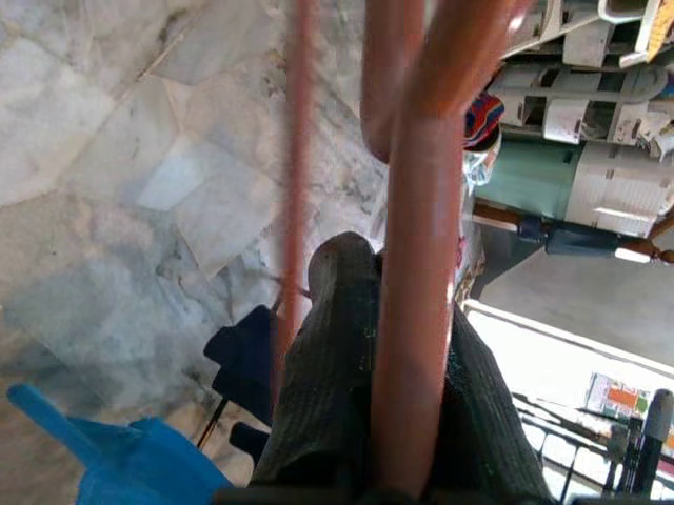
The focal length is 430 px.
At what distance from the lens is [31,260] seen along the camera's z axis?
0.685 meters

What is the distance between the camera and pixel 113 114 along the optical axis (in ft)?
2.374

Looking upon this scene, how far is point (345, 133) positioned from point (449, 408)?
1287 millimetres

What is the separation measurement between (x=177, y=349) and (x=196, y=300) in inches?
4.75

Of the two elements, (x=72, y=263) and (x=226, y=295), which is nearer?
(x=72, y=263)

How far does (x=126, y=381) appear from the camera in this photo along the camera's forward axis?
88.6 centimetres

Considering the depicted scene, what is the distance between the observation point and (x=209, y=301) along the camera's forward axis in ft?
3.348

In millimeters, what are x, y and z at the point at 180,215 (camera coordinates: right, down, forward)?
(-324, -68, 886)

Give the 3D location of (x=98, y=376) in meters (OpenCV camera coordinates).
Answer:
(-0.467, 0.253, 0.834)

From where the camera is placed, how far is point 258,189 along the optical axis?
3.460 ft

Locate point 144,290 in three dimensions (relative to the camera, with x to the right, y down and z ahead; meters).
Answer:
(-0.389, 0.088, 0.865)

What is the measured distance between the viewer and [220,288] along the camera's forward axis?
1.043m

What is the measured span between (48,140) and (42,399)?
401 mm

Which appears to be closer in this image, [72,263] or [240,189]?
[72,263]

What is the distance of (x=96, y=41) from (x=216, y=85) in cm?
23.9

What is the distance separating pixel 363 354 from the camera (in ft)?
0.204

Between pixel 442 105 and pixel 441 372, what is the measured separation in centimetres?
4.3

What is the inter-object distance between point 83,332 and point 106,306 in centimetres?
6.0

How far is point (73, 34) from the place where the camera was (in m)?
0.644

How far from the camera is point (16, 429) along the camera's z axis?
745 mm

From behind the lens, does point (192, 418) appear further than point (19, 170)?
Yes
